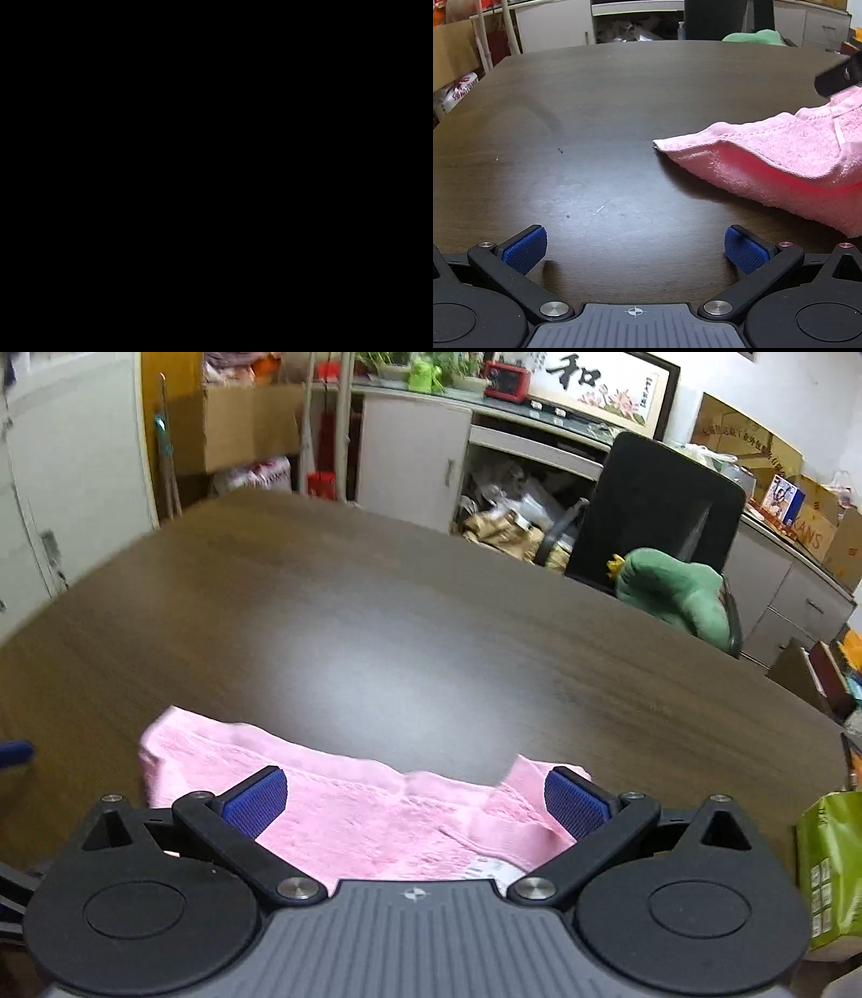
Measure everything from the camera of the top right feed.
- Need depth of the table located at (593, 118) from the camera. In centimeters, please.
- Looks like 27.3 cm.
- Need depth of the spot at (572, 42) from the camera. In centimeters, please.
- Looks like 135.3 cm.
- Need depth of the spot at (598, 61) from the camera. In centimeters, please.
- Looks like 41.3 cm.
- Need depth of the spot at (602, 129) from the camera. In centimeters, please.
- Looks like 25.8 cm.
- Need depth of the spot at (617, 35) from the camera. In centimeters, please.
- Looks like 144.5 cm.
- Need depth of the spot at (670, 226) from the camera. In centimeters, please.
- Looks like 17.2 cm.
